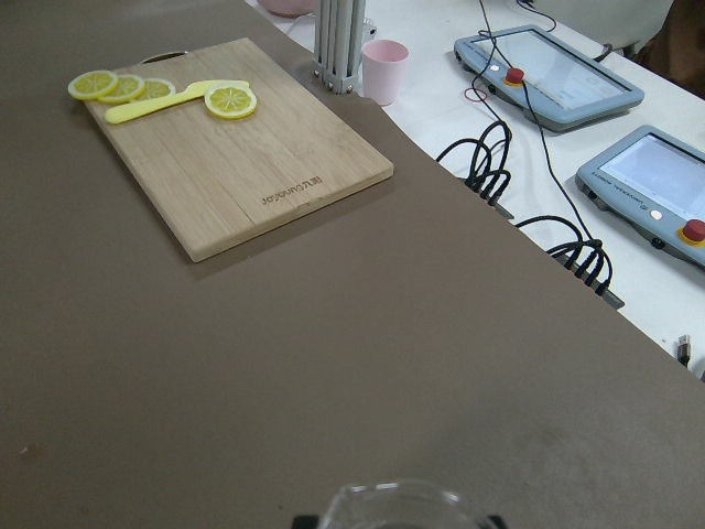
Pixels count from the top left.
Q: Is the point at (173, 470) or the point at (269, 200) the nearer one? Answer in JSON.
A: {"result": "point at (173, 470)"}
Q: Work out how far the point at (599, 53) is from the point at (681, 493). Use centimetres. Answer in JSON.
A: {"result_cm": 93.7}
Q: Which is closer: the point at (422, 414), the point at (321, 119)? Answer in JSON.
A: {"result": "point at (422, 414)"}
